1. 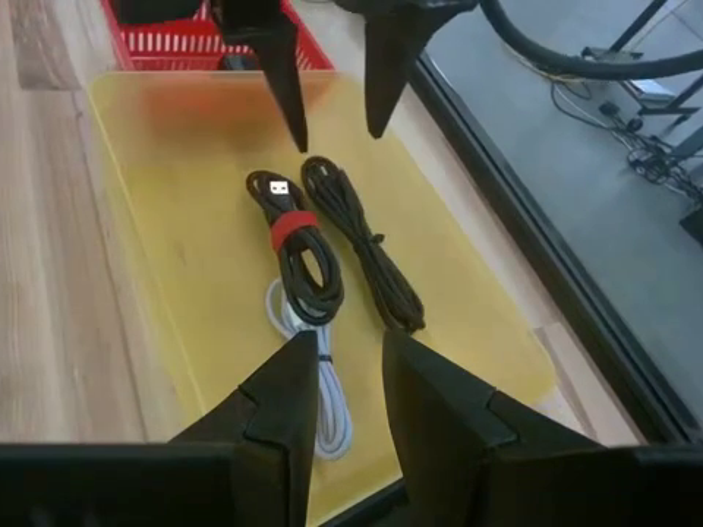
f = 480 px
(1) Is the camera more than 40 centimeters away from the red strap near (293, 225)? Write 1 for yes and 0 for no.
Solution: 0
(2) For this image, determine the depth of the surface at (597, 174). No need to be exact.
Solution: It's about 242 centimeters away.
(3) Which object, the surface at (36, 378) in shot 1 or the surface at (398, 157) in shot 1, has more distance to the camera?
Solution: It would be the surface at (398, 157) in shot 1.
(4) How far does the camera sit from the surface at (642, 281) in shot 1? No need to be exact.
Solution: 207 centimeters.
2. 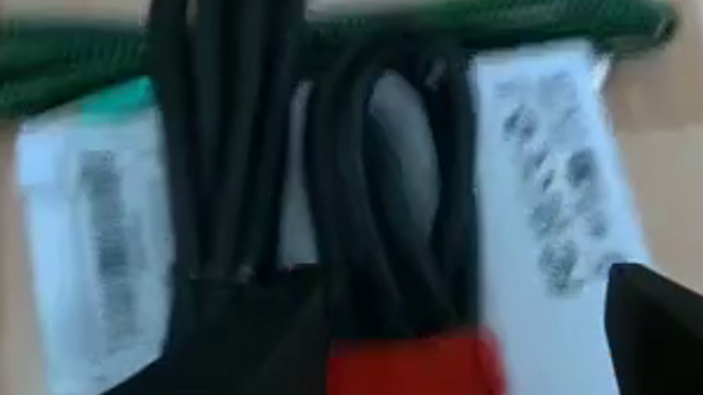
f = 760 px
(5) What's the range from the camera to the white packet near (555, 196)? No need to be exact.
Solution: I'd say 15 centimeters.
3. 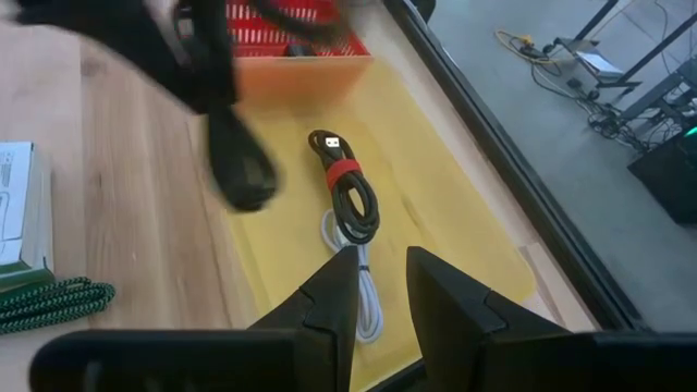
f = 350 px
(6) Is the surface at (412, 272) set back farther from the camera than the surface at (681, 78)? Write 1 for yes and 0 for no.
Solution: 0
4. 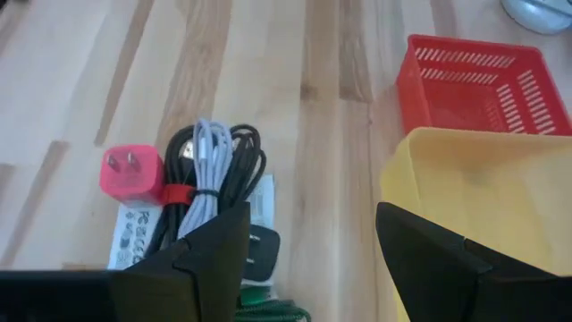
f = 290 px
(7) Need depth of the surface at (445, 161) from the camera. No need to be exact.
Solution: The camera is 30 centimeters from the surface at (445, 161).
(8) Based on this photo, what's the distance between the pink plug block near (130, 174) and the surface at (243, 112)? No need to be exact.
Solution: It comes to 14 centimeters.
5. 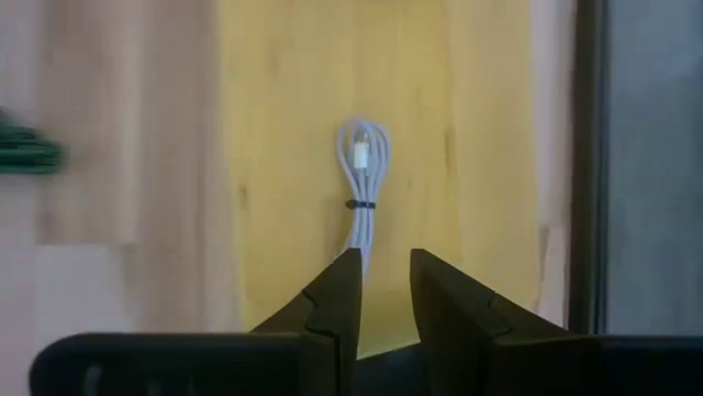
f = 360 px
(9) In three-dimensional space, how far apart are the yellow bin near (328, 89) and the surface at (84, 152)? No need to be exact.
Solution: Close to 15 centimeters.
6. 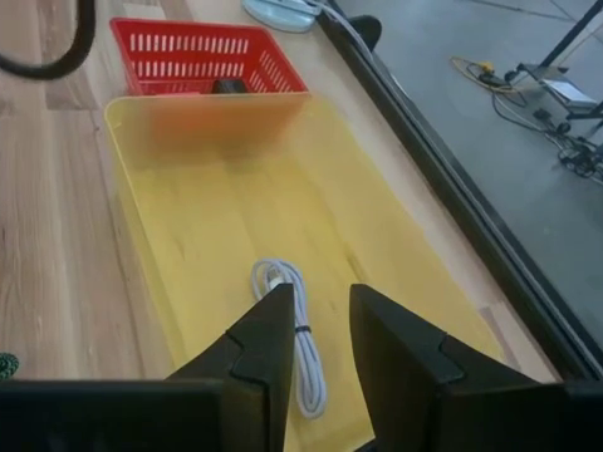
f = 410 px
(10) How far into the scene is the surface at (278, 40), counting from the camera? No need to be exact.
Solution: That's 53 centimeters.
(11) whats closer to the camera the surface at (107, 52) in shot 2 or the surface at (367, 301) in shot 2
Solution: Should be the surface at (367, 301) in shot 2.
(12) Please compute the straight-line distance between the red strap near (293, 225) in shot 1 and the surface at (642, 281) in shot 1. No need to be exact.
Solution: Roughly 216 centimeters in a straight line.
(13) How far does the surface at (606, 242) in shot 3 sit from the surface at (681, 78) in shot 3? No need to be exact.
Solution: 146 centimeters or so.
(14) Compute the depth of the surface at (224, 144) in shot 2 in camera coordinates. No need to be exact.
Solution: 13 centimeters, roughly.
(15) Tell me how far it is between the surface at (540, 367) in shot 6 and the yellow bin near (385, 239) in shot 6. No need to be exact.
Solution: I get 18 centimeters.
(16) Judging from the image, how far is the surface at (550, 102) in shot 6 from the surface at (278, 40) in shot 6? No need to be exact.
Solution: Straight line: 293 centimeters.
